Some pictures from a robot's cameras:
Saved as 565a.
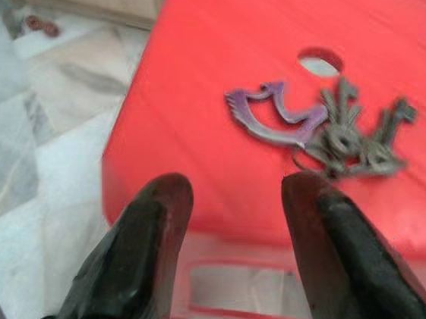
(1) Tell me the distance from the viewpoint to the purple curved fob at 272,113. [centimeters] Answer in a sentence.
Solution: That's 18.7 cm.
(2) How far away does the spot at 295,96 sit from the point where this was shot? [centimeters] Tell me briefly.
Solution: About 19.2 cm from the camera.
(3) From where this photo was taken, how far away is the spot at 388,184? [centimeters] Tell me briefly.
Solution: Maybe 15.9 cm.
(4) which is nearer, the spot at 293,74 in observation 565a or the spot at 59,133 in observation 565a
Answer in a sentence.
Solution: The spot at 293,74 in observation 565a is closest.
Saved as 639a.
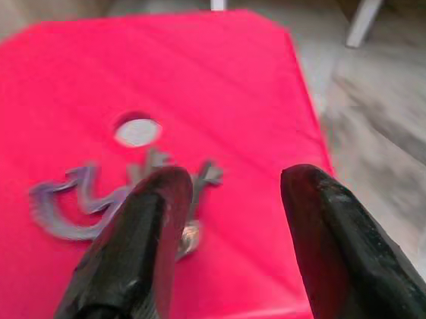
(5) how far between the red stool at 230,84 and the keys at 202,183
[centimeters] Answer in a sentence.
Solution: It's about 10.1 cm.
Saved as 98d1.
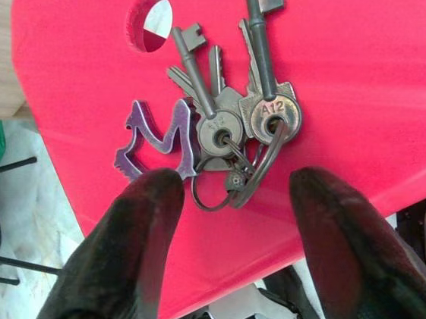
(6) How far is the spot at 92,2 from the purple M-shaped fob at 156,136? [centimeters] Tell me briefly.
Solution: Around 9.7 cm.
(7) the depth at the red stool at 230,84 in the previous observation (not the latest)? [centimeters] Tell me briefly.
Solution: 25.1 cm.
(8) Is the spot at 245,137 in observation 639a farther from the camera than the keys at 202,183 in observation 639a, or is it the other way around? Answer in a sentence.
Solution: The spot at 245,137 in observation 639a is further away.
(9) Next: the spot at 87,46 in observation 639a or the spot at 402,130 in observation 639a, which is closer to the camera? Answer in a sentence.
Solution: The spot at 87,46 in observation 639a is closer to the camera.
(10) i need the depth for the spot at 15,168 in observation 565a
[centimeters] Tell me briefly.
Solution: Roughly 72.1 cm.
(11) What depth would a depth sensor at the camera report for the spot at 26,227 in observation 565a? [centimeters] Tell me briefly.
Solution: Maybe 64.1 cm.
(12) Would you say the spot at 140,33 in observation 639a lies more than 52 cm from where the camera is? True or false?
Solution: false
